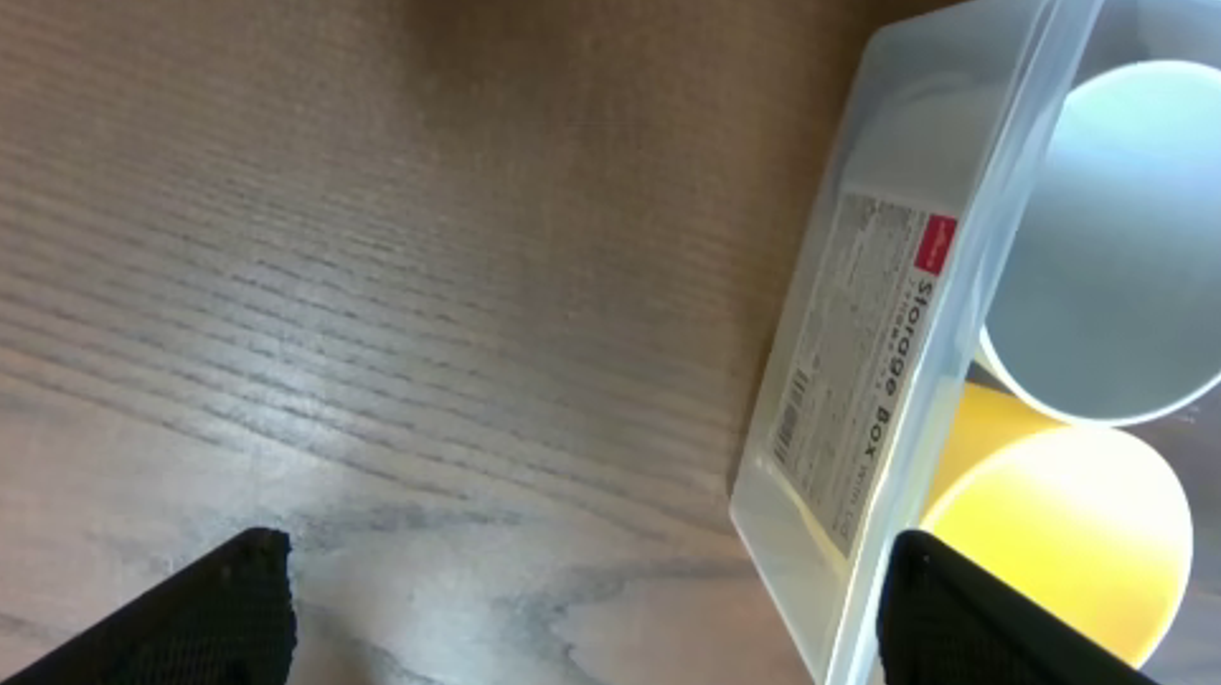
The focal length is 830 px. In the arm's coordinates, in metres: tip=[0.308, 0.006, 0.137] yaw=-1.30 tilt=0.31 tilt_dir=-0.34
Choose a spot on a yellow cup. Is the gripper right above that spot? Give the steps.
Yellow cup: pixel (1057, 506)
Spot straight below the gripper: (479, 294)
Gap right in the image ~ 0.126 m
Gap up in the image ~ -0.035 m
Image right, in the arm's axes = (cos(yaw), sin(yaw)) = (cos(-1.30), sin(-1.30)) = (0.267, -0.964)
Image up, in the arm's axes = (-sin(yaw), cos(yaw)) = (0.964, 0.267)
Move = gap right * image right + gap up * image up = 0.126 * (0.267, -0.964) + (-0.035) * (0.964, 0.267) = (0.000, -0.131) m
Target = tip + move = (0.308, 0.006) + (0.000, -0.131) = (0.308, -0.125) m
Distance to move = sqrt(0.000**2 + (-0.131)**2) = 0.131 m
Lined up (within 0.02 m)? 0.131 >= 0.02, so no
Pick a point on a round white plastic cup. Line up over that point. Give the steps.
Round white plastic cup: pixel (1141, 282)
Spot straight below the gripper: (479, 294)
Gap right in the image ~ 0.159 m
Gap up in the image ~ 0.013 m
Image right, in the arm's axes = (cos(yaw), sin(yaw)) = (cos(-1.30), sin(-1.30)) = (0.267, -0.964)
Image up, in the arm's axes = (-sin(yaw), cos(yaw)) = (0.964, 0.267)
Move = gap right * image right + gap up * image up = 0.159 * (0.267, -0.964) + 0.013 * (0.964, 0.267) = (0.055, -0.150) m
Target = tip + move = (0.308, 0.006) + (0.055, -0.150) = (0.363, -0.144) m
Distance to move = sqrt(0.055**2 + (-0.150)**2) = 0.160 m
Lined up before moving (within 0.02 m)? 0.160 >= 0.02, so no
